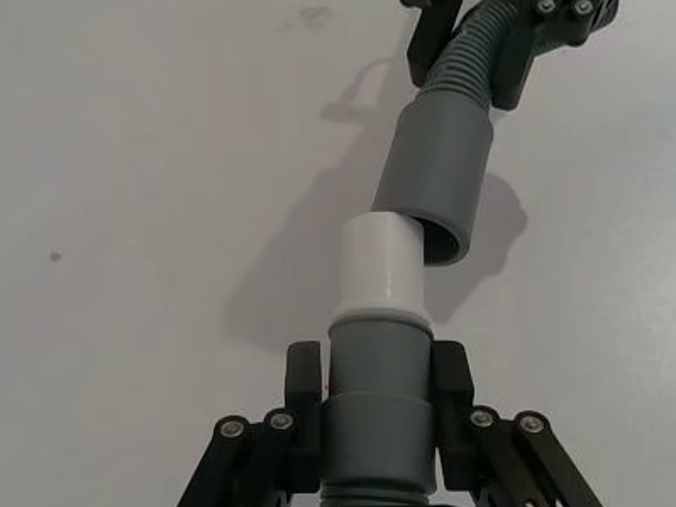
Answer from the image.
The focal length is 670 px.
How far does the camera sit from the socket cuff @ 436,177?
About 180 millimeters

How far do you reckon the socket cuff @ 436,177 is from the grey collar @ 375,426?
About 69 millimeters

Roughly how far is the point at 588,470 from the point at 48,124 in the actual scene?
About 316 millimeters

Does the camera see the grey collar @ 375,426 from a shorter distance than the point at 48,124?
Yes

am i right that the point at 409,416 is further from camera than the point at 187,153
No

